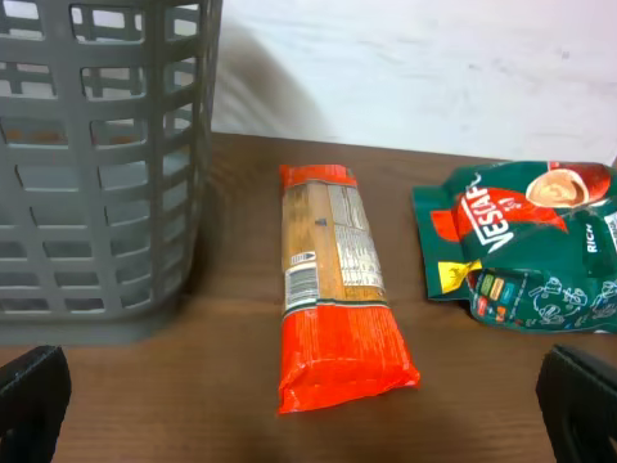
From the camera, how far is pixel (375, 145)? I'd estimate 63.1 cm.
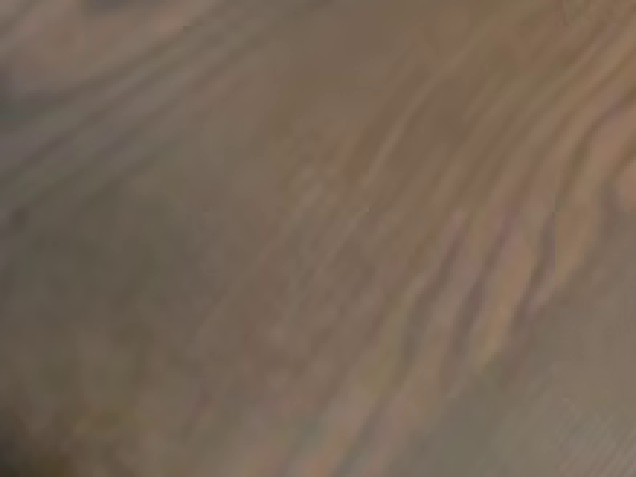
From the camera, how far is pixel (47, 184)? I'd estimate 51.9 cm.
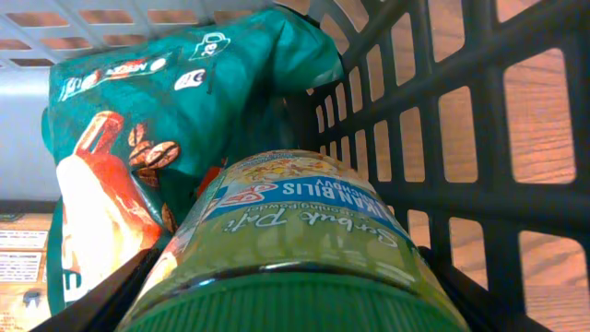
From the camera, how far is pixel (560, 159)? I'd estimate 29.1 cm.
